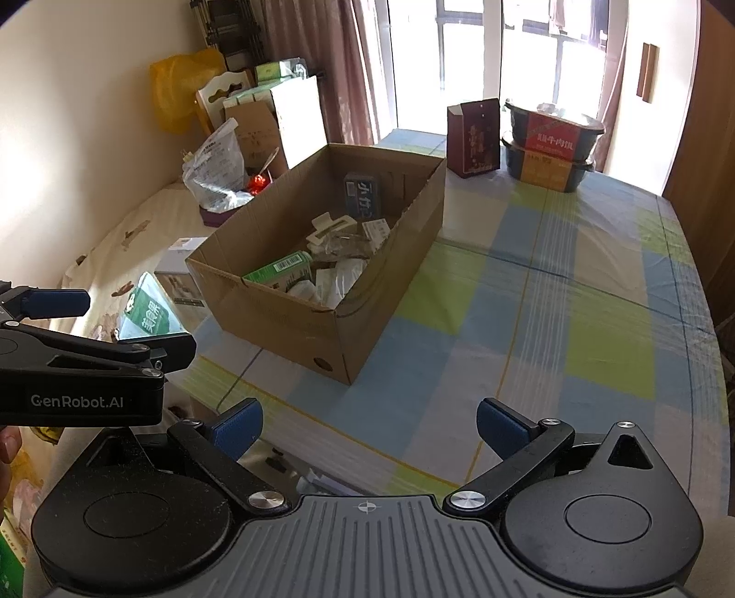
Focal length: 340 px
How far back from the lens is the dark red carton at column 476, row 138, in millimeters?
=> 599 mm.
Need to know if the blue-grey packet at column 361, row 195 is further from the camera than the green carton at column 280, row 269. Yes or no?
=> Yes.
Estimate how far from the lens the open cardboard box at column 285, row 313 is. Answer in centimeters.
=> 33.1 cm.
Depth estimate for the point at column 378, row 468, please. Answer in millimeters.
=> 326 mm.
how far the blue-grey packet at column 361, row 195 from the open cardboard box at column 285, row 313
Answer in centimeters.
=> 30.5 cm.
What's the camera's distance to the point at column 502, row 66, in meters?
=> 1.322 m.
